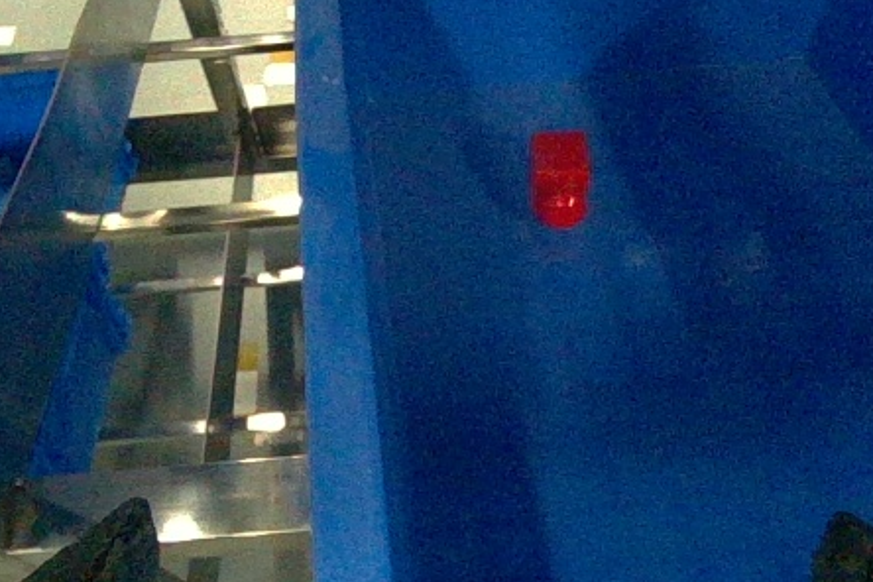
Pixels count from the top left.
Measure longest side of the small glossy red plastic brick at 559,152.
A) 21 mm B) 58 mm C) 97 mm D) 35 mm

B

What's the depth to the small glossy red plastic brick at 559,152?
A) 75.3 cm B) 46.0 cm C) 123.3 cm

B

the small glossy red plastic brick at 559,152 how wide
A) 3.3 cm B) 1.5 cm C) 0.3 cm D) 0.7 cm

A

